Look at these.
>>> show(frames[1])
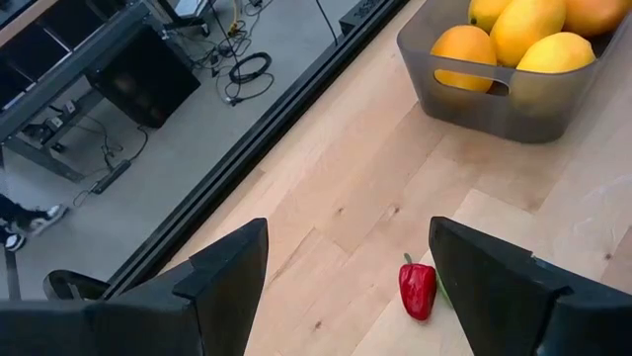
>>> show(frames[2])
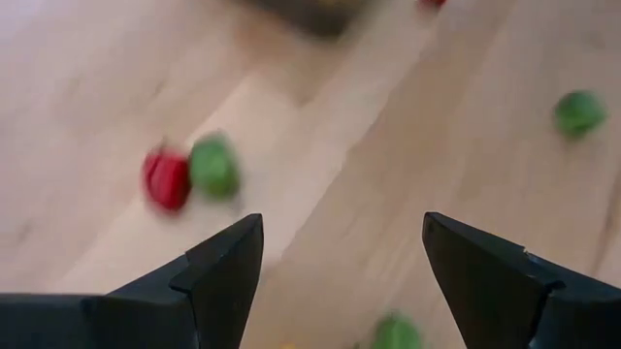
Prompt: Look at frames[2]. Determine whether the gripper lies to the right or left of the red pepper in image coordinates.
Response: right

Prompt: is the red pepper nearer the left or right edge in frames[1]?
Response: right

